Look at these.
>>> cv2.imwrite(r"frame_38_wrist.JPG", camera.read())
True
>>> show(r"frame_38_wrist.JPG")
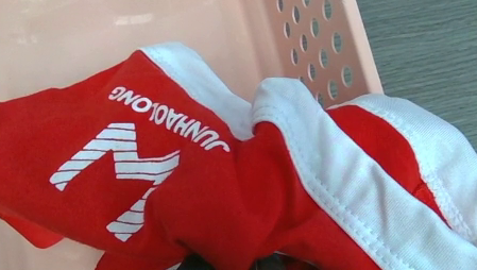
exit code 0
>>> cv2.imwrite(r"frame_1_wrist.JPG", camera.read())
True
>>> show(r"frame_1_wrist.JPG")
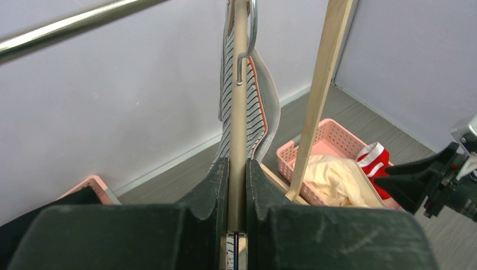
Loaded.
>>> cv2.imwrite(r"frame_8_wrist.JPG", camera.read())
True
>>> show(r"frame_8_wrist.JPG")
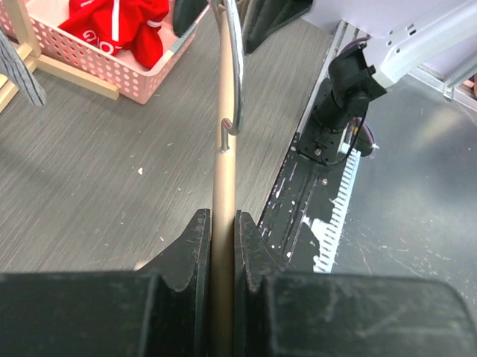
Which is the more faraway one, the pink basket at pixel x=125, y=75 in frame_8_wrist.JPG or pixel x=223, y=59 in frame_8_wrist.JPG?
pink basket at pixel x=125, y=75 in frame_8_wrist.JPG
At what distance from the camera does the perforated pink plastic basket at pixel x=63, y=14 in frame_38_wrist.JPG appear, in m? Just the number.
0.256
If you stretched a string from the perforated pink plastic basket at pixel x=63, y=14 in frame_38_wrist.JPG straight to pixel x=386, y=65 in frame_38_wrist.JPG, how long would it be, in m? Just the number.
0.184
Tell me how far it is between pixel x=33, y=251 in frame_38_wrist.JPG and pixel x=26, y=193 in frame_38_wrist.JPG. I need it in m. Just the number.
0.112
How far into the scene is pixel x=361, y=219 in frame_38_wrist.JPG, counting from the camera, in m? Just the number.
0.112
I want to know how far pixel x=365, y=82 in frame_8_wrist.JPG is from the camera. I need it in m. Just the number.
0.480
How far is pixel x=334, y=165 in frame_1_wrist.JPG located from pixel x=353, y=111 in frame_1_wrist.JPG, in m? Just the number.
0.330
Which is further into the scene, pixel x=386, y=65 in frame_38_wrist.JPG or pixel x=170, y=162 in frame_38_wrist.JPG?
pixel x=386, y=65 in frame_38_wrist.JPG
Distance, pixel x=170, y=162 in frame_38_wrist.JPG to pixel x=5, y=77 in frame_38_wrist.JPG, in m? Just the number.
0.160
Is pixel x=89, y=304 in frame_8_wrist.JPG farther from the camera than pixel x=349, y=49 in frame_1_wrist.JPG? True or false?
false
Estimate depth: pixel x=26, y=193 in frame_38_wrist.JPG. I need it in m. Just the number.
0.128
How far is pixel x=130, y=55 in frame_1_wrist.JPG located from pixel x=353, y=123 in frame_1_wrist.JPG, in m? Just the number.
0.684
